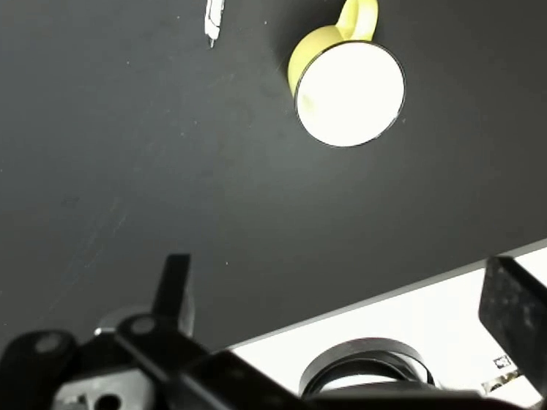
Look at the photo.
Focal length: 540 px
Quick check: the cup wider than 52 millimeters? True or false? true
